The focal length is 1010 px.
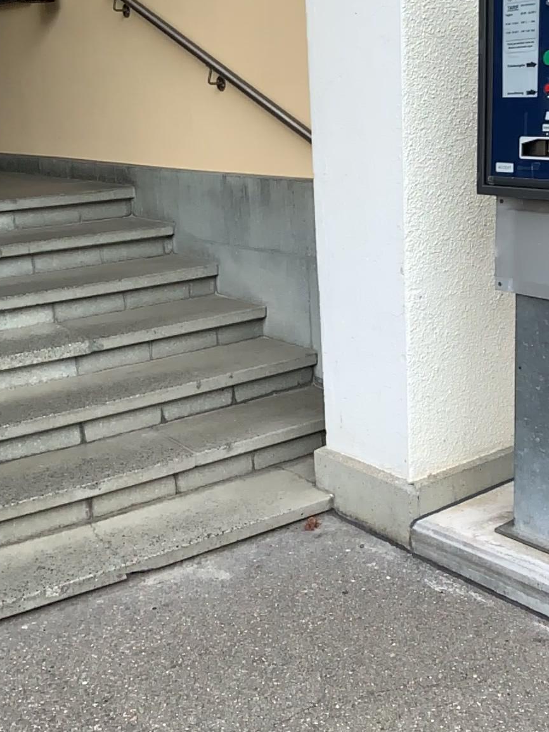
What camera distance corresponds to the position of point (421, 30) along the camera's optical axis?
9.10ft

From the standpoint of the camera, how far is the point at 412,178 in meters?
2.85

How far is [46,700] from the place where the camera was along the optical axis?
247cm

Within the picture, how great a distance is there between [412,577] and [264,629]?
0.49 meters

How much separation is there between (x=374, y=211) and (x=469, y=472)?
86cm

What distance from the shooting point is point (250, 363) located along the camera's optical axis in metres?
3.99

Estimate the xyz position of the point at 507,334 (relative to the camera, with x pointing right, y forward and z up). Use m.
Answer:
(0.72, 3.09, 0.10)

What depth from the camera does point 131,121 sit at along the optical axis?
4.75m

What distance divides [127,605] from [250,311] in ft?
5.50

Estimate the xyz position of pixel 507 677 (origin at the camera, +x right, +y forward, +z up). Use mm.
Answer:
(571, 2443, -764)

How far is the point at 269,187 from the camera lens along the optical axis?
13.4 feet

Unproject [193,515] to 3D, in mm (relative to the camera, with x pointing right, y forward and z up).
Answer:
(-257, 3247, -477)

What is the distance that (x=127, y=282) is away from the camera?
427 cm

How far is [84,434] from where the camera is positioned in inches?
138

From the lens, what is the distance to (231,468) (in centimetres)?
348

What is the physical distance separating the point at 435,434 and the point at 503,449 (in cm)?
27
